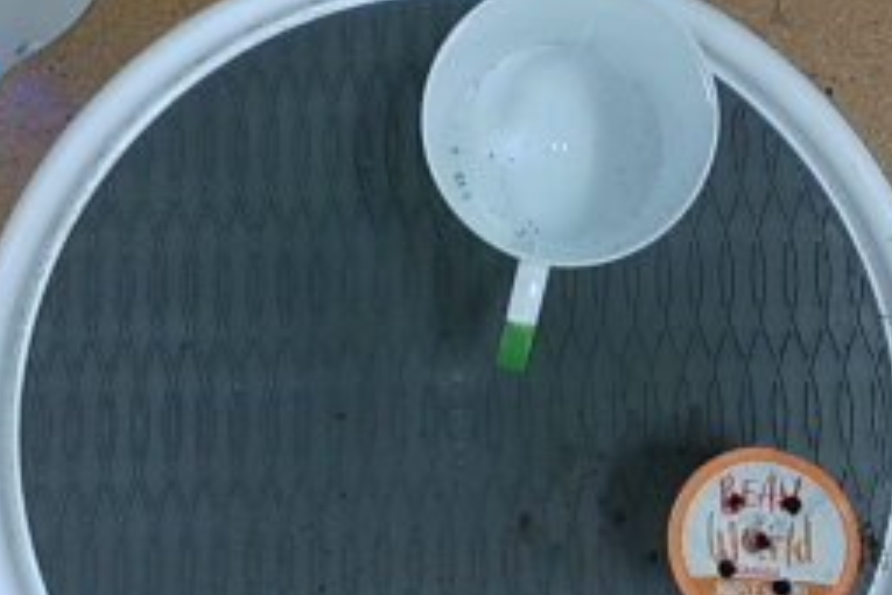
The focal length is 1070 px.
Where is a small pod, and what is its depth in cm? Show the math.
Location: (767, 530)
Endpoints: (669, 540), (858, 540)
Apparent size = 858 - 669 = 189 px
True size ≈ 5.0 cm
Distance = focal length × true size / apparent size = 1070 × 5.0 / 189 = 28.3 cm
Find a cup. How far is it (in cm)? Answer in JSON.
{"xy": [571, 127], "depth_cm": 32.9}
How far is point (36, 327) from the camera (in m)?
0.337
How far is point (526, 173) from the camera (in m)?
0.329
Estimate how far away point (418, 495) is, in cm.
33.4
